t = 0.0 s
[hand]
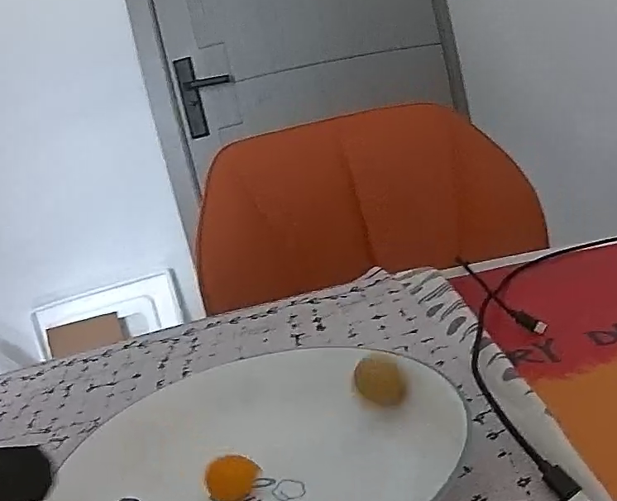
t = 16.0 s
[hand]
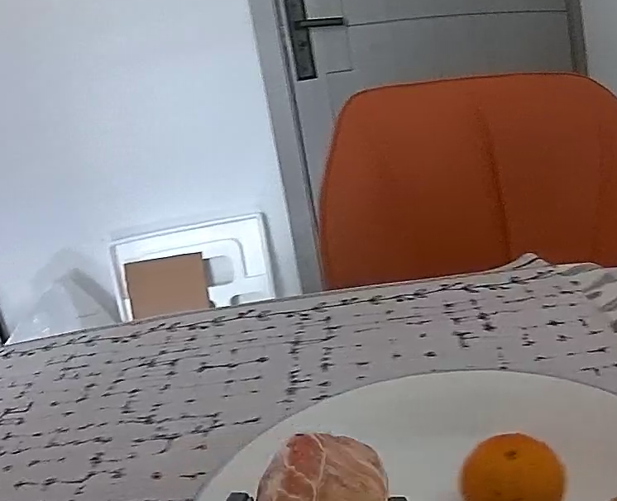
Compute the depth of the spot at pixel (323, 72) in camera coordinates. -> 1.64 meters.
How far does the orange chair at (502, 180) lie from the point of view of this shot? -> 0.77 meters.
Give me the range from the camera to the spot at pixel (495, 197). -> 0.77 meters.
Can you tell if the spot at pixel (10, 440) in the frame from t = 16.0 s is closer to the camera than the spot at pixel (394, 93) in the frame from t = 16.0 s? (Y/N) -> Y.
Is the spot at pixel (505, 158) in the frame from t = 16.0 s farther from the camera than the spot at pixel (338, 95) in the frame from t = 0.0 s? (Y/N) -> N.
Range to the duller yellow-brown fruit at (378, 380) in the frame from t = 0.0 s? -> 0.31 meters.
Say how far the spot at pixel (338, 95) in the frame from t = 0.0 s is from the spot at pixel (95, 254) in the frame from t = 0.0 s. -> 0.86 meters.
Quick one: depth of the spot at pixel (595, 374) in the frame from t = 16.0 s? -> 0.33 meters.
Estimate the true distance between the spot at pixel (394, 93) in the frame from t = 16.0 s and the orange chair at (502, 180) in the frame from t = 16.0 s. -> 0.18 meters.
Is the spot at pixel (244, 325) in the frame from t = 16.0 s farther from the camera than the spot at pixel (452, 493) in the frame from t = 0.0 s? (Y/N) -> Y.
